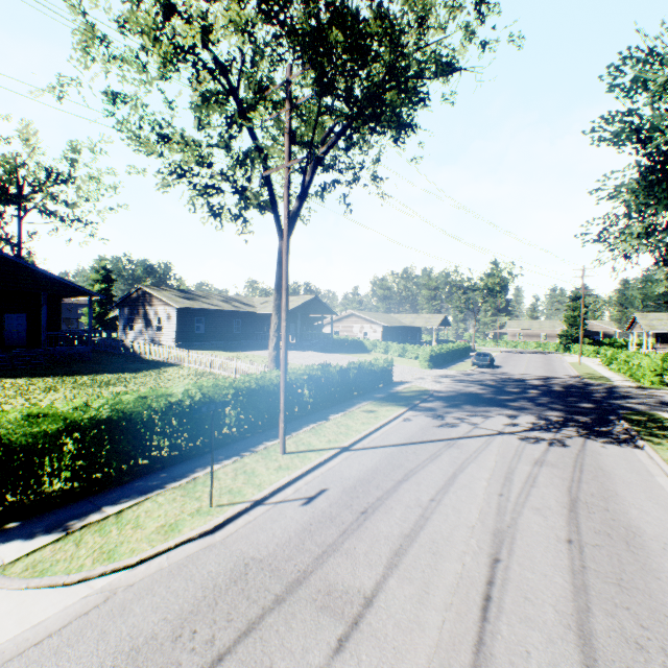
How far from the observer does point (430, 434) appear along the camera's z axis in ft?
42.6

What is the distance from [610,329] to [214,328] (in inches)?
3035

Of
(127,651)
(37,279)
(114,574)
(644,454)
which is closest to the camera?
(127,651)

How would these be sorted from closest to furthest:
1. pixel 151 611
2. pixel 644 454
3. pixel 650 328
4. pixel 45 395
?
pixel 151 611, pixel 644 454, pixel 45 395, pixel 650 328

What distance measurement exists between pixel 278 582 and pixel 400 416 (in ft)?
35.9

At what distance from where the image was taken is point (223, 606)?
4.85m

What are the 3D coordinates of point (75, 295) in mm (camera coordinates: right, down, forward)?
(-17427, -2570, 22531)

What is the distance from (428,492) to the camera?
841cm

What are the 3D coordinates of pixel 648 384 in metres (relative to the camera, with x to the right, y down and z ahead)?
(24.51, 3.94, 26.02)

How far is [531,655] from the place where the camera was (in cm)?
423

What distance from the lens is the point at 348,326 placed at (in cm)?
5162

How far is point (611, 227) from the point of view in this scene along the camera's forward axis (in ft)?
32.6

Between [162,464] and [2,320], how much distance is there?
22.4m

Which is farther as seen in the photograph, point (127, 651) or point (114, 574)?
point (114, 574)

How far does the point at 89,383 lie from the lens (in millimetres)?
17094

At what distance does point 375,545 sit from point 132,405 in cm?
703

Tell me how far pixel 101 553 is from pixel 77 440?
9.98 feet

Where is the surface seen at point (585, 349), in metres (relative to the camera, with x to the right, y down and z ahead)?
(41.41, 2.50, 55.09)

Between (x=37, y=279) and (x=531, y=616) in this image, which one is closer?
(x=531, y=616)

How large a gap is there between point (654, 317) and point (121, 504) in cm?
5891

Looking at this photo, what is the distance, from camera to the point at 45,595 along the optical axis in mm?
4965

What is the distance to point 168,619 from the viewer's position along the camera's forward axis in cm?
462

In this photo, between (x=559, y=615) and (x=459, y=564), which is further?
(x=459, y=564)
